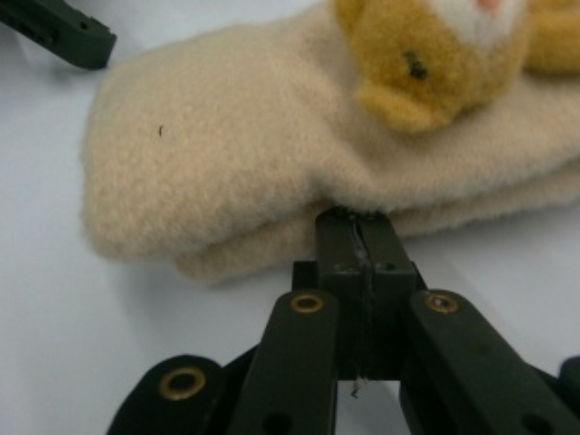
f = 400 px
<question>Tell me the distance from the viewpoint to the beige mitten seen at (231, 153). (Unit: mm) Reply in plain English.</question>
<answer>Its depth is about 101mm.</answer>
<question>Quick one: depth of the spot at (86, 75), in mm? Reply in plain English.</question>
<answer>About 180mm.</answer>
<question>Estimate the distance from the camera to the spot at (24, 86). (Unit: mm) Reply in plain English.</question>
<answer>The depth is 182mm.</answer>
